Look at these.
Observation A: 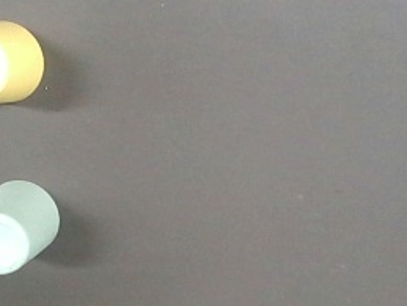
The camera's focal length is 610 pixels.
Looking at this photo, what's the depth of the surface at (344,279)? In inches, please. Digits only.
24.5
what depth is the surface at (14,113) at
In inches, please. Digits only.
22.8
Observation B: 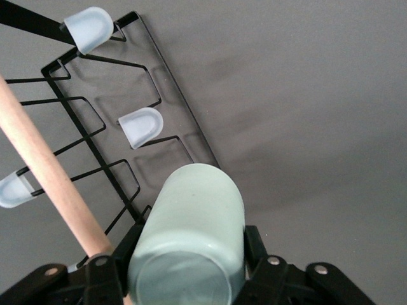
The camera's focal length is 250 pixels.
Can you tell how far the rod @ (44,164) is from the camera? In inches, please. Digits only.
5.3
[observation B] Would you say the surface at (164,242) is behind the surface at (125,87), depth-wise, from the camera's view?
Nope.
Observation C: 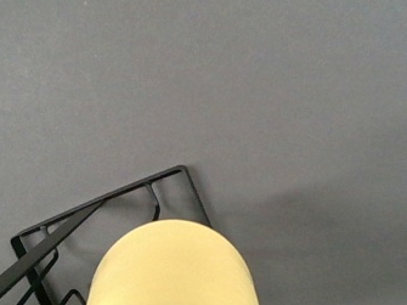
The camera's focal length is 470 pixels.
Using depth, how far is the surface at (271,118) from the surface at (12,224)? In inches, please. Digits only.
7.7
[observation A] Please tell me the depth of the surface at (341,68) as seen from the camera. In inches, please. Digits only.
22.9
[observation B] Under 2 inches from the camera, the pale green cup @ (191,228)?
Nope.
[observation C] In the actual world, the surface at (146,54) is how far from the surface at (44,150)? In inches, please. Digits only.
3.8
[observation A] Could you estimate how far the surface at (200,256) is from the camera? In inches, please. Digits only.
24.1
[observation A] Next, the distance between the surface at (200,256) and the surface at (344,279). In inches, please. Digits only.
5.9
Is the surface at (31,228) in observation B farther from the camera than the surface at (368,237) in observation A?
Nope.
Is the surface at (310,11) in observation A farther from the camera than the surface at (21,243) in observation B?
Yep.
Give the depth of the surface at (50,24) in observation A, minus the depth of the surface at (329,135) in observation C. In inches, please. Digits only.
9.9
